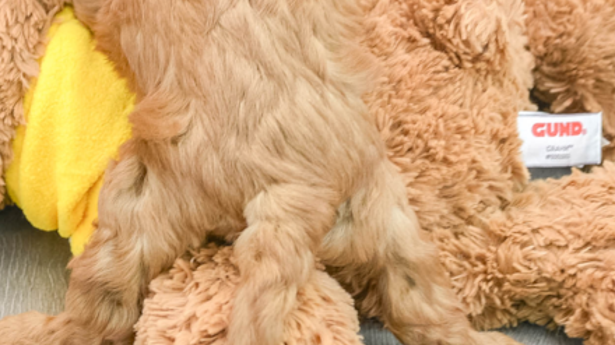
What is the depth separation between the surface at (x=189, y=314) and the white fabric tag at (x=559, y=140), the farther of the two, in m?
~0.099 meters

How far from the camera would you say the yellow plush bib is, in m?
~0.541 meters

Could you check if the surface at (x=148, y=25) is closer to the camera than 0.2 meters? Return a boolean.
false

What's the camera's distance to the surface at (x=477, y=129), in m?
~0.550 meters

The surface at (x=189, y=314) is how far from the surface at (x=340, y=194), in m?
~0.071 meters

